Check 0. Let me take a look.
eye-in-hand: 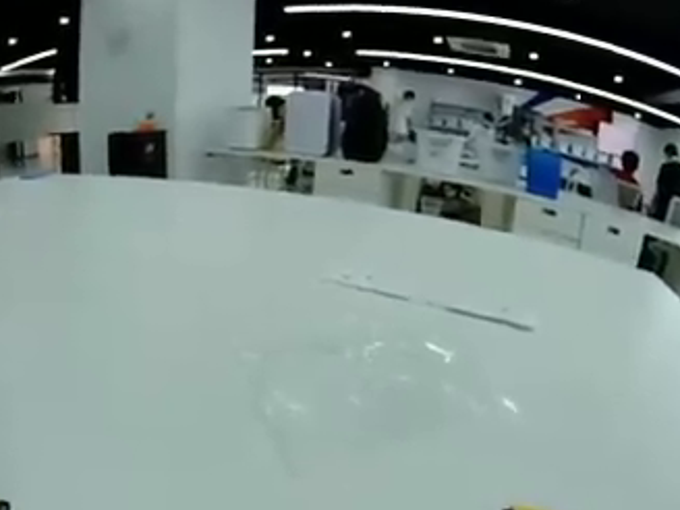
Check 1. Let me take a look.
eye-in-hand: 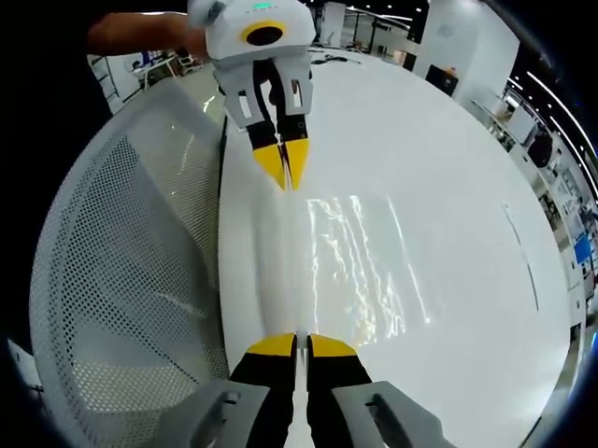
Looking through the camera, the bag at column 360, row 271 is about 0.198 metres away.
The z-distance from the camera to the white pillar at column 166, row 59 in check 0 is 2.382 metres.
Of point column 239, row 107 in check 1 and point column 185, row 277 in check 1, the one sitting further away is point column 185, row 277 in check 1.
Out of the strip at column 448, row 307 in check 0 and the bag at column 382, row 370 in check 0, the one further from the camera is the strip.
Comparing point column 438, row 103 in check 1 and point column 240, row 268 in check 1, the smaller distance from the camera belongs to point column 240, row 268 in check 1.
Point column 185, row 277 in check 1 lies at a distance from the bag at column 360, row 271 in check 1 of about 0.182 metres.
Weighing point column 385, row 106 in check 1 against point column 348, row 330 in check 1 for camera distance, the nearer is point column 348, row 330 in check 1.
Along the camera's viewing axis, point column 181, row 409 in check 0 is 0.309 metres out.
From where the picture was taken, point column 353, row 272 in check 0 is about 0.676 metres away.
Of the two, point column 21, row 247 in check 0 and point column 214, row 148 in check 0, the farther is point column 214, row 148 in check 0.
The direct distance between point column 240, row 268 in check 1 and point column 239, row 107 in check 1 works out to 0.153 metres.
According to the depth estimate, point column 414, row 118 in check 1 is 0.399 metres from the camera.
